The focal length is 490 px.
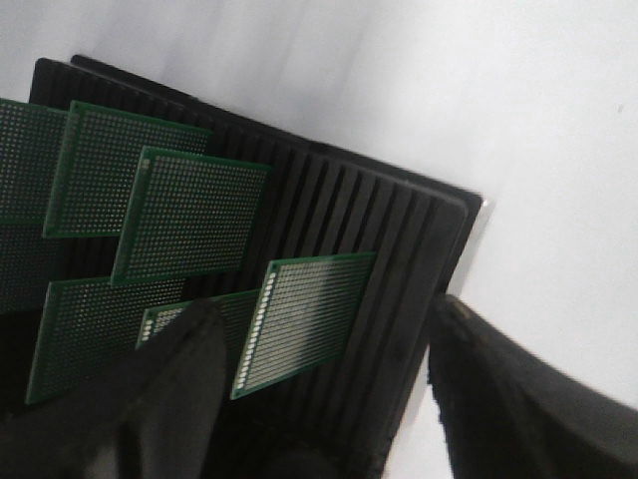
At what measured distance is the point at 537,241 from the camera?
0.253 meters

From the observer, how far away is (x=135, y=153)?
0.215 meters

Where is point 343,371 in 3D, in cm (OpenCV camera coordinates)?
(1.2, 7.7, 24.9)

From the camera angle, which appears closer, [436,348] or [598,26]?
[436,348]

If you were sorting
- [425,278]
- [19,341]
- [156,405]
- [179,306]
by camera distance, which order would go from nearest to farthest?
[156,405] → [179,306] → [425,278] → [19,341]

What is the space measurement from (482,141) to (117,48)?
0.219 meters

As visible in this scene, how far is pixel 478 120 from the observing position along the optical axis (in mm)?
256

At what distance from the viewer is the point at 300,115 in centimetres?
27.4

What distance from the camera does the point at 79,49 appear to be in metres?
0.303

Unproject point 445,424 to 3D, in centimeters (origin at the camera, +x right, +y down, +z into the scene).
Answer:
(2.7, 4.4, 10.5)

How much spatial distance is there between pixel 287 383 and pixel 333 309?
5.6 centimetres

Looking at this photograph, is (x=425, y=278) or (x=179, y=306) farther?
(x=425, y=278)

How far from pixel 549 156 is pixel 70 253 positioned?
10.43 inches

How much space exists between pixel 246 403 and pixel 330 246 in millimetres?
95

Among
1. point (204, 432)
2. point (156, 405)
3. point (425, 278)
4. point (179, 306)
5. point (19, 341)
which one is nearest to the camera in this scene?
point (156, 405)

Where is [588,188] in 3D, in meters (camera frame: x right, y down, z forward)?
(0.134, -0.016, 0.247)

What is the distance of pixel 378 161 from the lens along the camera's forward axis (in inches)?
10.44

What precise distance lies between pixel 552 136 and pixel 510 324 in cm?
9.8

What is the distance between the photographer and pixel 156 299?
0.251 meters

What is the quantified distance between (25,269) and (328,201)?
0.167 meters

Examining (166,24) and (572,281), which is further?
(166,24)

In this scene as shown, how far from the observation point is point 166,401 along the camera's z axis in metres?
0.080

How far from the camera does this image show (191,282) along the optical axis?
0.263 meters
